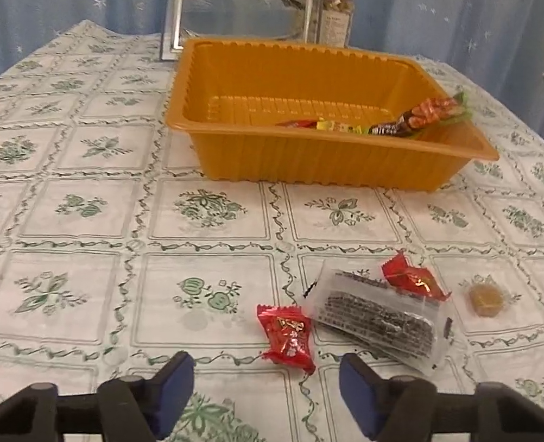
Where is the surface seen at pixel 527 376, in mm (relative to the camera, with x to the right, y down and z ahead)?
(166, 95, 209)

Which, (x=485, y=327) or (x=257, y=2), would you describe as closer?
(x=485, y=327)

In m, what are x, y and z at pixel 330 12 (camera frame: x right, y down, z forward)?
(0.090, -0.323, 0.562)

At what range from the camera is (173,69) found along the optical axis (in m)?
0.520

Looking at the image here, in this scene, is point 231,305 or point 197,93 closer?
point 231,305

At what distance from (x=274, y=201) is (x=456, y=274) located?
15.0cm

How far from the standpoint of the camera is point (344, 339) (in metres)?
0.221

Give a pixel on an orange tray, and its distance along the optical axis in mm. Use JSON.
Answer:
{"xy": [321, 163], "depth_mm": 315}

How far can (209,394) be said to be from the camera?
0.612 feet

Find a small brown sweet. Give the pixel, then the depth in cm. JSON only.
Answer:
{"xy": [487, 297], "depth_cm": 24.5}

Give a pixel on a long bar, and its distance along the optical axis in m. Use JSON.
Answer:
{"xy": [430, 115], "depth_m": 0.351}

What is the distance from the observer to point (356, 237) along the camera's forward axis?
295 millimetres

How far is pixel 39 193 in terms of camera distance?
29.2 centimetres

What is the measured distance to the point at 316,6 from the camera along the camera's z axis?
0.515 meters

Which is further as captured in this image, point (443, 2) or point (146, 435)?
point (443, 2)

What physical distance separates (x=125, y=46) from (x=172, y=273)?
0.533 m

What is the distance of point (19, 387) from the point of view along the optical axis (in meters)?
0.169

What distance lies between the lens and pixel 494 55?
84.8 centimetres

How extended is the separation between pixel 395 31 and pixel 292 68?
0.467 metres

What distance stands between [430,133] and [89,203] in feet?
1.054
